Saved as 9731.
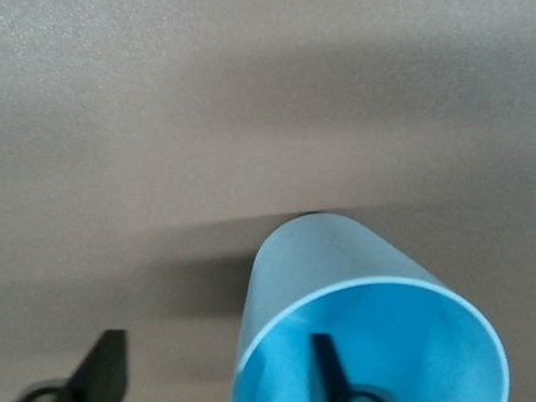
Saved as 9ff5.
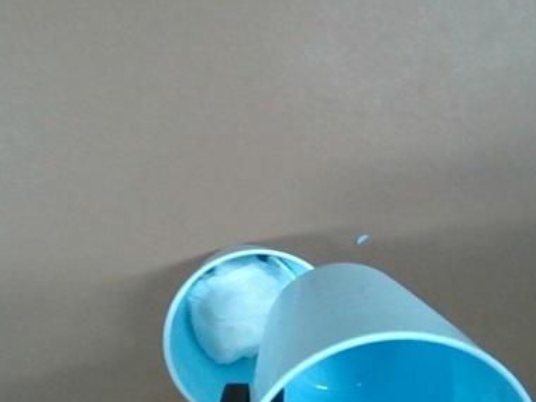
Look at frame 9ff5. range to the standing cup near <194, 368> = 26.6 cm.
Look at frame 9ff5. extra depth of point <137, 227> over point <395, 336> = 16.8 cm.
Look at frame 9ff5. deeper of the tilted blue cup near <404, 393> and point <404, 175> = Point <404, 175>.
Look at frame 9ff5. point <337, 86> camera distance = 30.5 cm.
